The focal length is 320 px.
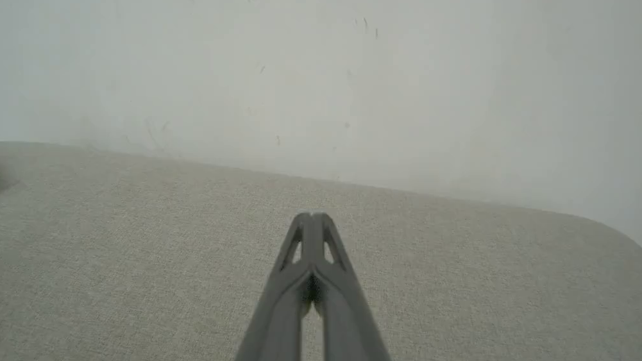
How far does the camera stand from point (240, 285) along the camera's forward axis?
273mm

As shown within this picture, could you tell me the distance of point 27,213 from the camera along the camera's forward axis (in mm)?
329

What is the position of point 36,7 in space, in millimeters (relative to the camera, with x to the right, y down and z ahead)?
(-495, -302, 518)

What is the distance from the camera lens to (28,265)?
0.27m

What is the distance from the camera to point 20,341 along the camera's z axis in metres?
0.21

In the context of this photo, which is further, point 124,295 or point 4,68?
point 4,68

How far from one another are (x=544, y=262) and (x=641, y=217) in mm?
421

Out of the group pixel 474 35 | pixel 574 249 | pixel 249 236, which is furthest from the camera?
pixel 474 35

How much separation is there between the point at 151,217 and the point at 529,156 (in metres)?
0.59

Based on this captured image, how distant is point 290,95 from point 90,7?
0.36 m

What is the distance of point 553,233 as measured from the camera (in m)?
0.41

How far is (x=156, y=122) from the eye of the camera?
0.61 meters

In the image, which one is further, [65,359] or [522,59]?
[522,59]

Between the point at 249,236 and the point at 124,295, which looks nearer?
the point at 124,295

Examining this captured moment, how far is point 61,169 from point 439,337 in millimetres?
505

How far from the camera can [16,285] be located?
0.818ft

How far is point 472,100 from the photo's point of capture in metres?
0.51

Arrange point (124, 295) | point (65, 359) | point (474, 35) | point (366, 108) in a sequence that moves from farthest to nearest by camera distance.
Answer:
point (366, 108) → point (474, 35) → point (124, 295) → point (65, 359)

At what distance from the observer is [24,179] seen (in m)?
0.39

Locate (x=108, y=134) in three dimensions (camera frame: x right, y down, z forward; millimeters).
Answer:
(-439, -95, 639)

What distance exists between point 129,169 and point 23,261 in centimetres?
19.2

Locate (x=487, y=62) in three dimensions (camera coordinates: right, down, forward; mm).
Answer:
(250, -177, 476)

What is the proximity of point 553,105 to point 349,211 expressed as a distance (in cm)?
38.0
